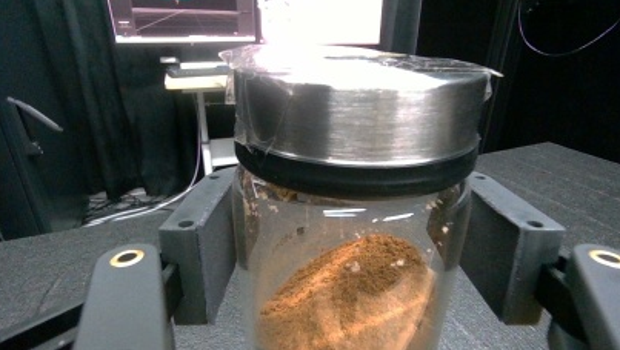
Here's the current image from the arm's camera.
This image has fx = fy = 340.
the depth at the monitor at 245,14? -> Its depth is about 196.6 centimeters.
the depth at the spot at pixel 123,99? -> Its depth is about 178.5 centimeters.
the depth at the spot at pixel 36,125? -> Its depth is about 133.0 centimeters.
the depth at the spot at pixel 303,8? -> Its depth is about 203.4 centimeters.
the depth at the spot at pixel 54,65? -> Its depth is about 168.6 centimeters.
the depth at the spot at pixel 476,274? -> Its depth is about 8.6 centimeters.
